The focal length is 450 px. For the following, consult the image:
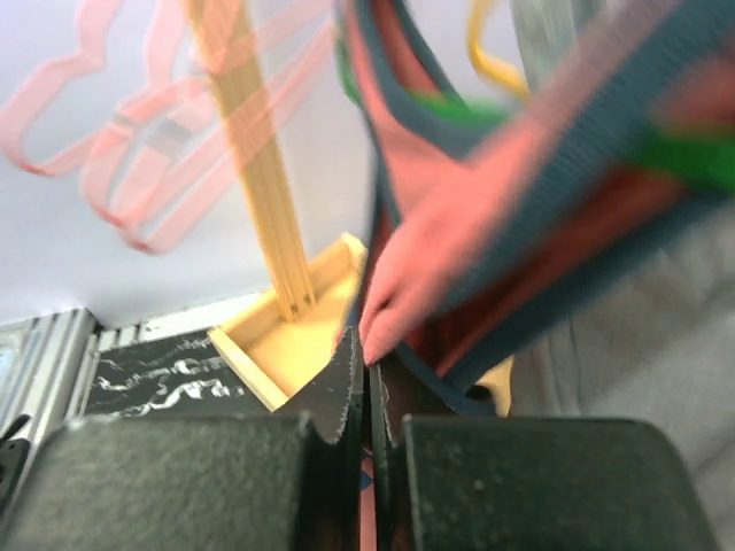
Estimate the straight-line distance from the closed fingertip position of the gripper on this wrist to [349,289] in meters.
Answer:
0.49

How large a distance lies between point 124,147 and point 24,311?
1.095ft

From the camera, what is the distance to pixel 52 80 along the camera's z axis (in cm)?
46.1

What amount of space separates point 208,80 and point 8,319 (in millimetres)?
549

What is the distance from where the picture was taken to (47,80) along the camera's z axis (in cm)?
46.0

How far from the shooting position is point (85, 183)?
1.791 ft

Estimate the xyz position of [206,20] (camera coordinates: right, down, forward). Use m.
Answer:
(-0.131, -0.205, 0.350)

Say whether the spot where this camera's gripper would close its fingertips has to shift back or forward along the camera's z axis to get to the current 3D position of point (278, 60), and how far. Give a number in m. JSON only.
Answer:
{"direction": "forward", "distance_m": 0.338}

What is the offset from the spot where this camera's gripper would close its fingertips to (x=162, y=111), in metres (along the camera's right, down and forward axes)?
(-0.236, -0.211, 0.357)

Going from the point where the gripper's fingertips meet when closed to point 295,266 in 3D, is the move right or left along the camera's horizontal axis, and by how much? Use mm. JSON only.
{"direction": "left", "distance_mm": 93}

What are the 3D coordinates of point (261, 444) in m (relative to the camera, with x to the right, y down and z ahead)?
(-0.009, 0.014, 0.038)

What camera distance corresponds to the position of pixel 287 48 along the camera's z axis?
48.1 cm

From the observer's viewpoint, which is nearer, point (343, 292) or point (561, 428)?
point (561, 428)

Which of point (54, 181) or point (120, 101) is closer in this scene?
point (120, 101)

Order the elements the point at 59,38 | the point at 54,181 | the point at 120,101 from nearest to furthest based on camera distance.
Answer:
the point at 59,38 → the point at 120,101 → the point at 54,181

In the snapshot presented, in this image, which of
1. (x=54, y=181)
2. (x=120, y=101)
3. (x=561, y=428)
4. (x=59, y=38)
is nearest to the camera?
(x=561, y=428)

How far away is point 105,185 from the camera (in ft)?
1.82

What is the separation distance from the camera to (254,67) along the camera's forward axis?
0.40m

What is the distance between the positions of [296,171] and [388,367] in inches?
20.43

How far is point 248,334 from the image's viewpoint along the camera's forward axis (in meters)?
0.58

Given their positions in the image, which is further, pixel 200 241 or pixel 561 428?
pixel 200 241

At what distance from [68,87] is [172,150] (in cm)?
11.7

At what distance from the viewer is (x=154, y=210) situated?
592mm

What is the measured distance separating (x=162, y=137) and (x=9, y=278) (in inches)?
12.60

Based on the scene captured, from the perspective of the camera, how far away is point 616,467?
1.24 inches

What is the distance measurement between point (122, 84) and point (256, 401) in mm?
383

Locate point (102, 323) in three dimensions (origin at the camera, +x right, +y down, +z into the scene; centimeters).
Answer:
(-42.8, 6.8, 70.8)
